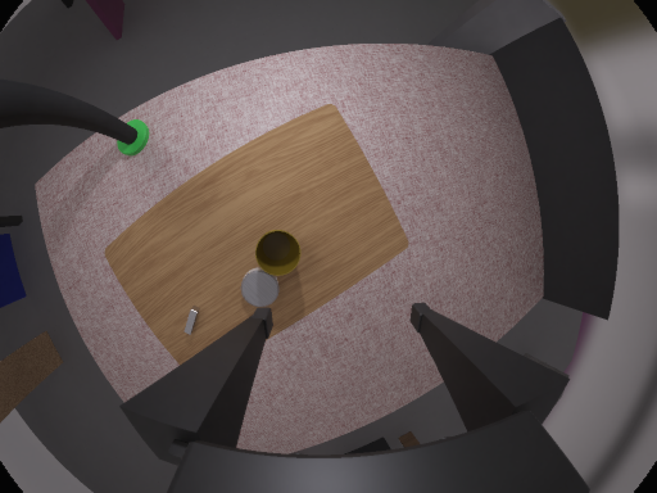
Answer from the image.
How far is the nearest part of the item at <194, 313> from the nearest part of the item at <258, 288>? approximately 12 centimetres
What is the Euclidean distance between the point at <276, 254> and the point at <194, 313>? approximately 24 centimetres
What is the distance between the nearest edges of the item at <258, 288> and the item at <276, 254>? approximately 2 centimetres
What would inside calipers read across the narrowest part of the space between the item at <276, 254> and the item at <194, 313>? approximately 20 centimetres
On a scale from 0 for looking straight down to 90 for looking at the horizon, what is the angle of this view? approximately 15°
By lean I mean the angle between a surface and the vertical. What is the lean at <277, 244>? approximately 90°
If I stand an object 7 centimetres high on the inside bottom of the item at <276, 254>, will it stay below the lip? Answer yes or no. yes
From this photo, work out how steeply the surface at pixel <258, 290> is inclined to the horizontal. approximately 0°
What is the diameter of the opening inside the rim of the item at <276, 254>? approximately 8 centimetres
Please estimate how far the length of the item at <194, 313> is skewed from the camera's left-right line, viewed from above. approximately 64°
